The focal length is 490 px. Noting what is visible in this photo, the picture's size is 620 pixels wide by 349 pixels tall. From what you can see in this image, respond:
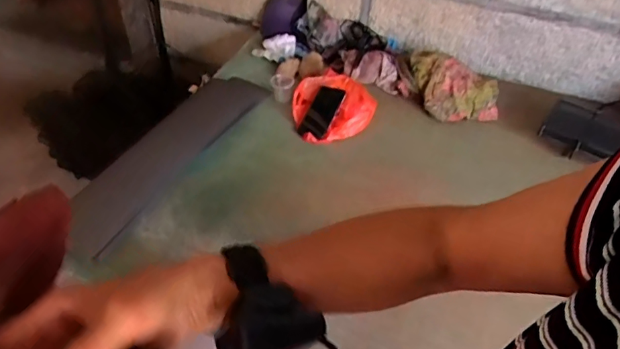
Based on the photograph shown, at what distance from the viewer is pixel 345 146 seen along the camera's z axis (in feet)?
3.960

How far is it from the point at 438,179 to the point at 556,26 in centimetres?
53.3

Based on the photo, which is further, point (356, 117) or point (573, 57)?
point (573, 57)

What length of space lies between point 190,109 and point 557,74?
1019 millimetres

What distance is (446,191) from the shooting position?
1.246 m

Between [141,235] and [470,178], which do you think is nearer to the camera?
[141,235]

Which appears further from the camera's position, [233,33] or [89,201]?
[233,33]

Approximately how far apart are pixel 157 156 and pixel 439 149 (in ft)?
2.173

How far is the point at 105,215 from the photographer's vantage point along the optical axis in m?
1.036

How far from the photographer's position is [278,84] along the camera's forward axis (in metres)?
1.190

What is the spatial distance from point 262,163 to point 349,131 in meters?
0.227

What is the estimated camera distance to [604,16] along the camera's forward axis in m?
1.366

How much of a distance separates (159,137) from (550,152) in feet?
3.001

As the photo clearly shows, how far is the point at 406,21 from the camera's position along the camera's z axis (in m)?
1.376

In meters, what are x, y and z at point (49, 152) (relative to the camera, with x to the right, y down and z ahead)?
(-0.891, -0.075, 1.691)

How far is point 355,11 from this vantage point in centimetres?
126.8

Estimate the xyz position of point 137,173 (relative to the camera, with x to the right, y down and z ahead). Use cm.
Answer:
(-36.7, -0.2, 105.2)

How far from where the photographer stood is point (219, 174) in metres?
1.094

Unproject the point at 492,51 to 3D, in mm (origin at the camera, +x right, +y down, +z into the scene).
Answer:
(499, -337, 1352)

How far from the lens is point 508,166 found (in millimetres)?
1202

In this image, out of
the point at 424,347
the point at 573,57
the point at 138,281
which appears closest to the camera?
the point at 138,281

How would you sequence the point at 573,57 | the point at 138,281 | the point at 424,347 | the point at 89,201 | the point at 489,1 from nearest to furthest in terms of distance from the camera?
the point at 138,281 < the point at 424,347 < the point at 89,201 < the point at 489,1 < the point at 573,57

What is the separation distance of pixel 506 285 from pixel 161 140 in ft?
2.839
